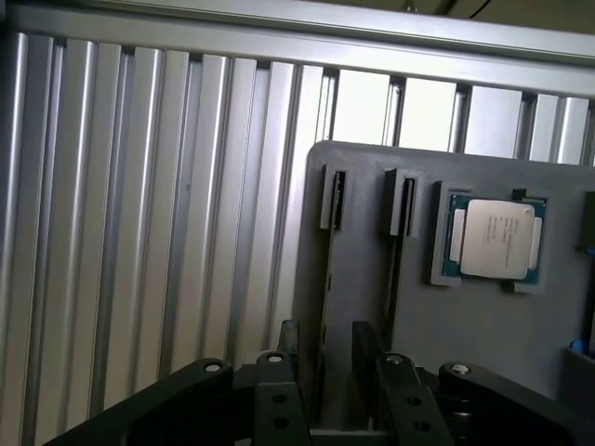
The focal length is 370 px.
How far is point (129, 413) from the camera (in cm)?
7.9
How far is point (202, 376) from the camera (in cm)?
9.5
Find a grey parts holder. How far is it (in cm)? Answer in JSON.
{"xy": [373, 234], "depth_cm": 21.2}
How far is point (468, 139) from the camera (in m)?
0.216
